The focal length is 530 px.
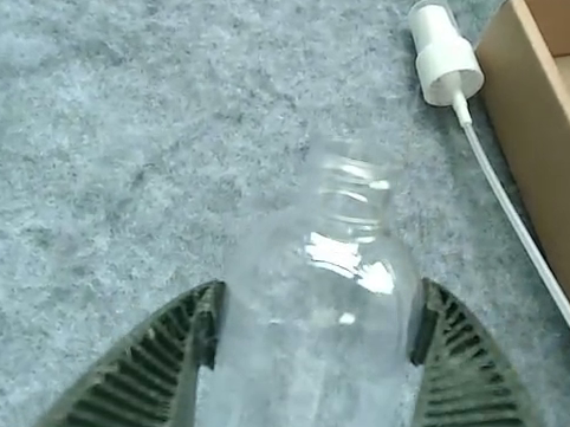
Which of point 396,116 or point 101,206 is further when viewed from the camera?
point 396,116

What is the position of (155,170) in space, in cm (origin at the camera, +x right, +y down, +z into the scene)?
(-4.6, -1.5, 19.0)

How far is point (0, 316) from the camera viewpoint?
16.7 centimetres

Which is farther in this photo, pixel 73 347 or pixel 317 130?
pixel 317 130

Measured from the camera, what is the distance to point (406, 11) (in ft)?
0.752

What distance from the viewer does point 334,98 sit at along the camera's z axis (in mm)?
209

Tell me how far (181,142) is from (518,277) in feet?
0.425

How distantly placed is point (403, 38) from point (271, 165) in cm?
8.4

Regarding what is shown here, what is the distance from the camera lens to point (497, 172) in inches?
8.01

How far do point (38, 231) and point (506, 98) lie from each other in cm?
17.2

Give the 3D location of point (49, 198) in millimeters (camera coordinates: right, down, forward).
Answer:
(-81, -5, 183)

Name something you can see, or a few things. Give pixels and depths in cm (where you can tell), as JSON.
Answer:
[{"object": "cardboard box", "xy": [557, 188], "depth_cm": 17.8}, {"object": "clear bottle", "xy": [322, 264]}]

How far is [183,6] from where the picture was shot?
0.218 m

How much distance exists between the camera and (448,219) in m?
0.194

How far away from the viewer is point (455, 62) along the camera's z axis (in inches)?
7.69

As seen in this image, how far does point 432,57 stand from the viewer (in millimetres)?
200

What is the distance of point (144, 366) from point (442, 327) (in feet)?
0.196

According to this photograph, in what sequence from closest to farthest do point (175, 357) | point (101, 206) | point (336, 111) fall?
point (175, 357) < point (101, 206) < point (336, 111)
